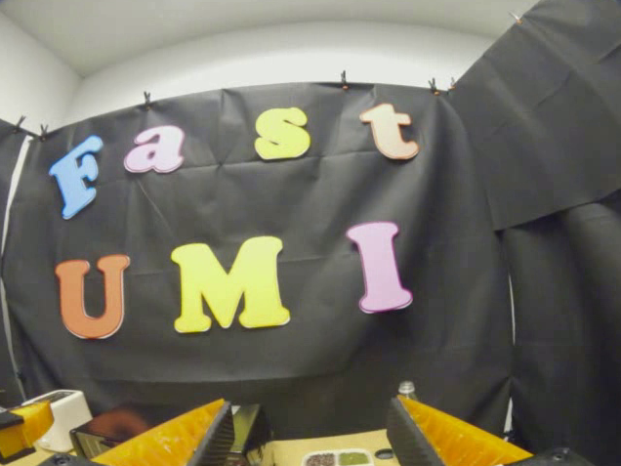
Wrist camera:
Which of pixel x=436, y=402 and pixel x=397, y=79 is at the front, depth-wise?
Pixel x=436, y=402.
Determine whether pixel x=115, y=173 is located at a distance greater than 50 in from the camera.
No.
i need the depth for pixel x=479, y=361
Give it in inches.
33.6 in.
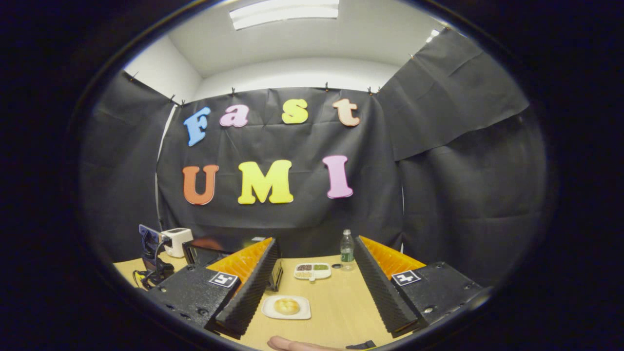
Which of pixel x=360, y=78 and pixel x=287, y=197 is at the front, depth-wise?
Pixel x=287, y=197.
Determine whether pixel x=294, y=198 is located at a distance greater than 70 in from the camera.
No.
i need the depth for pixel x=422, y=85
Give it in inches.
25.4 in.
